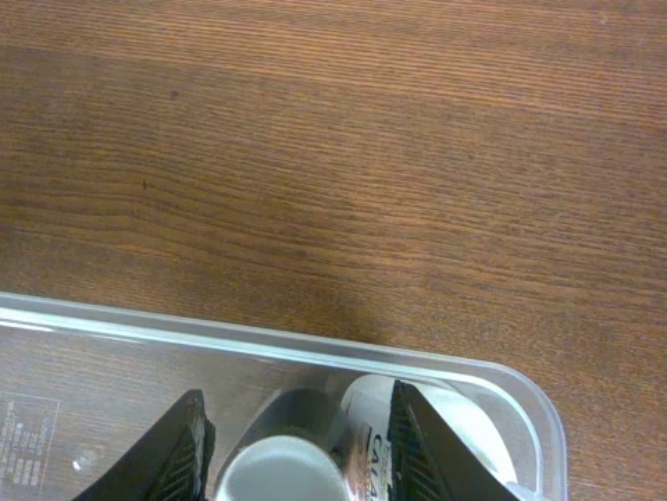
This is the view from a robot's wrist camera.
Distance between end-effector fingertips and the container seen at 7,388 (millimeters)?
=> 182 millimeters
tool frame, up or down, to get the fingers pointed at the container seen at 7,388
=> down
